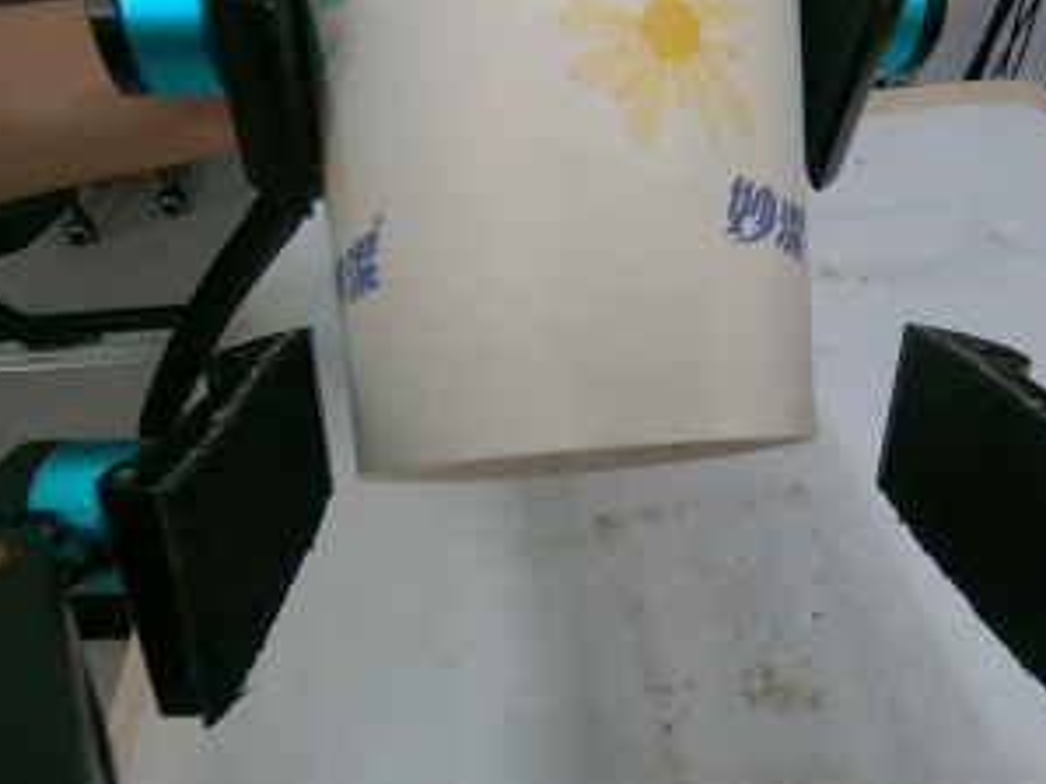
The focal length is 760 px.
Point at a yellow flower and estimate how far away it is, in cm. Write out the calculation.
Pixel: (662, 57)
Edges: (571, 70), (725, 70)
Span in pixels = 725 - 571 = 154 px
Actual span ≈ 1.7 cm
Depth = focal length · actual span / span in pixels = 760 · 1.7 / 154 = 8.4 cm
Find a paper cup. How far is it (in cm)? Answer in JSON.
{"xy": [568, 183], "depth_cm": 8.2}
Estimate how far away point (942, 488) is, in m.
0.096
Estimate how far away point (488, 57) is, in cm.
8.2
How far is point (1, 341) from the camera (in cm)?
152.4
